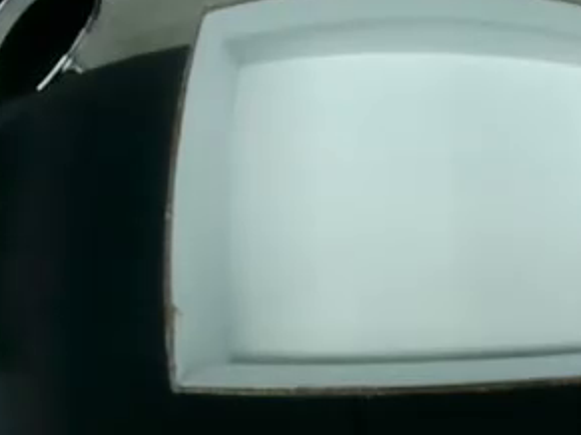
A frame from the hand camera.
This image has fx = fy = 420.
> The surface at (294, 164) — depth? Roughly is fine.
approximately 0.37 m
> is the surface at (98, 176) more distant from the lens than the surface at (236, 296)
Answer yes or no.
yes
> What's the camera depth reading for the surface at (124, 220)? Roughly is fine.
approximately 0.41 m
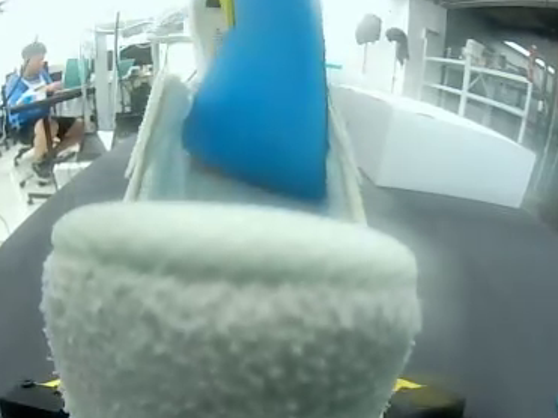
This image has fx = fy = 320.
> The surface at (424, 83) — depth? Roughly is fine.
approximately 4.25 m
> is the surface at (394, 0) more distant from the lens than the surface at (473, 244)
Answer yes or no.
yes
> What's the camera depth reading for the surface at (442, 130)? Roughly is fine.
approximately 0.35 m
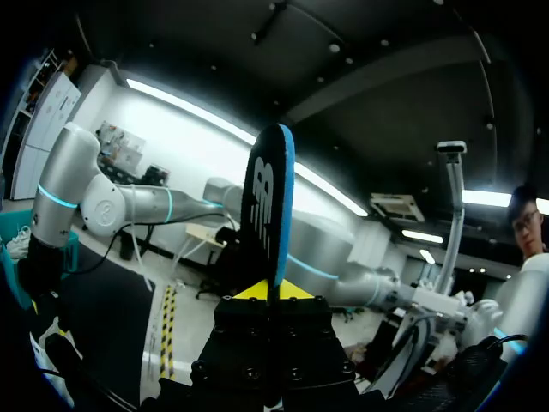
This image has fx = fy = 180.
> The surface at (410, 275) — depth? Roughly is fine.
approximately 5.11 m
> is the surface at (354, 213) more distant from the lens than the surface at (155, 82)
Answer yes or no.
yes
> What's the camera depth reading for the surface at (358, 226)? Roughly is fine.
approximately 4.40 m
